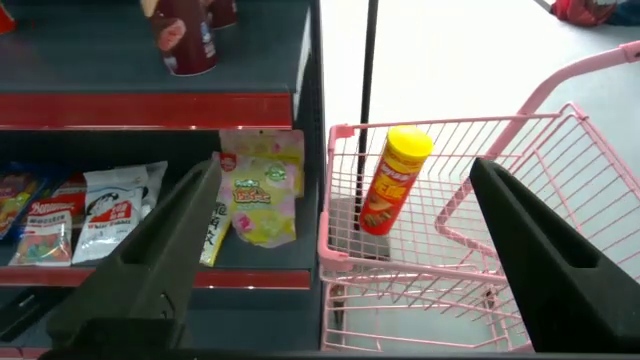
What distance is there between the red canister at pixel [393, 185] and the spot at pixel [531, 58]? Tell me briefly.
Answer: The distance is about 245.1 cm.
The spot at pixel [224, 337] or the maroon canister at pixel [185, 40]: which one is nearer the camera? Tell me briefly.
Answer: I'd say the maroon canister at pixel [185, 40].
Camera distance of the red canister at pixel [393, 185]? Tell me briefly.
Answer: Roughly 51.1 cm.
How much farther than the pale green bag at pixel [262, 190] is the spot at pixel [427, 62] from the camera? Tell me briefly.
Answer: About 167.5 cm.
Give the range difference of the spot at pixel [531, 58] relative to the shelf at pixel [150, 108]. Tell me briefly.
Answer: I'd say 194.7 cm.
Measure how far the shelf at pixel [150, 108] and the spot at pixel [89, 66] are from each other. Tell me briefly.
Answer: Best guess: 12.7 cm.
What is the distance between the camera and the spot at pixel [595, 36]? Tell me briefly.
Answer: It's about 252.4 cm away.
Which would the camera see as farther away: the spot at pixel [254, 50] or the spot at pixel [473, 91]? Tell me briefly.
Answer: The spot at pixel [473, 91] is further away.
